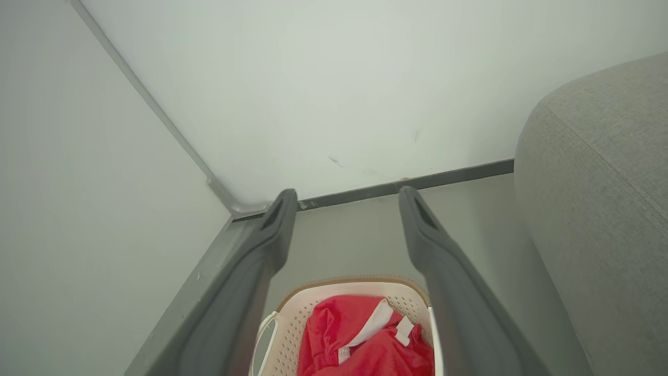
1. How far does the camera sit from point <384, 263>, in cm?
72.5
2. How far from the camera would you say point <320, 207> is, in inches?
40.5
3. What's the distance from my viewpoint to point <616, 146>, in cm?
26.7
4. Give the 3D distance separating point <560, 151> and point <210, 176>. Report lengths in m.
1.060
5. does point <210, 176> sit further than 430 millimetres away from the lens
yes
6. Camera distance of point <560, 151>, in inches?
13.4
